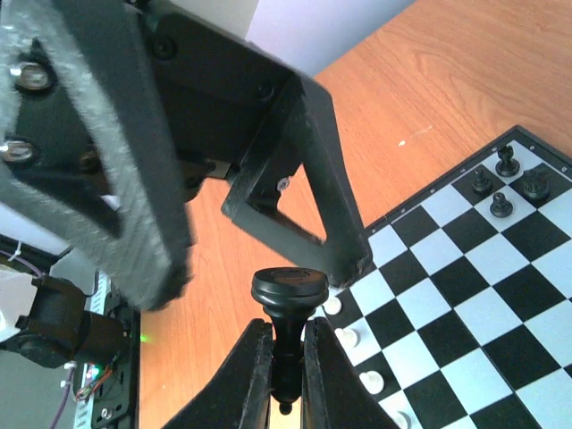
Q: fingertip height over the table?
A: Approx. 22.1 centimetres.
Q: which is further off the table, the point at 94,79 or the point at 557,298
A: The point at 94,79.
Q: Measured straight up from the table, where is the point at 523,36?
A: Approx. 0.0 centimetres.
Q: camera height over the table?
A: Approx. 30.3 centimetres.
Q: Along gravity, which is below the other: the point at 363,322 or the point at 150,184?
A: The point at 363,322.
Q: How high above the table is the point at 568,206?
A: Approx. 1.6 centimetres.
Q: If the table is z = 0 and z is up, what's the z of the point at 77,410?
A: Approx. 0.0 centimetres.
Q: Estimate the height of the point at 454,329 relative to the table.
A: Approx. 1.7 centimetres.
